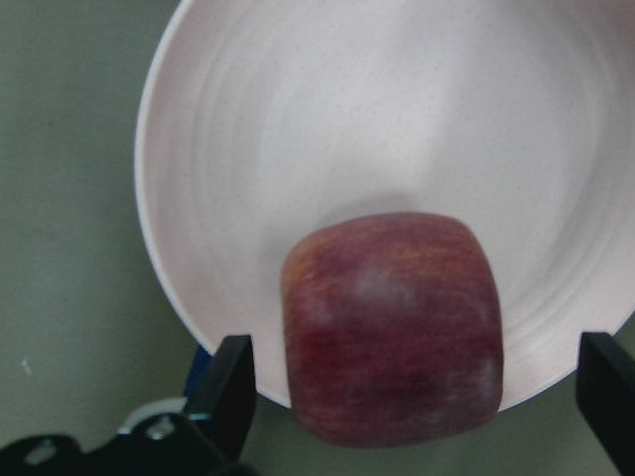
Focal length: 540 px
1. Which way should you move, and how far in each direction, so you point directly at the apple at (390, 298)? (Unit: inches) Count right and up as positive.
(-0.3, +0.7)
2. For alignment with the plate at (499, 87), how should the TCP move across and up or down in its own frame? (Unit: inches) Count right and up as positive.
(+1.3, +3.0)
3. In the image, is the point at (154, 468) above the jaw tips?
no
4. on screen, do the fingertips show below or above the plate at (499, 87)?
below
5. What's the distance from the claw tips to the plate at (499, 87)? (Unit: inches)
4.1
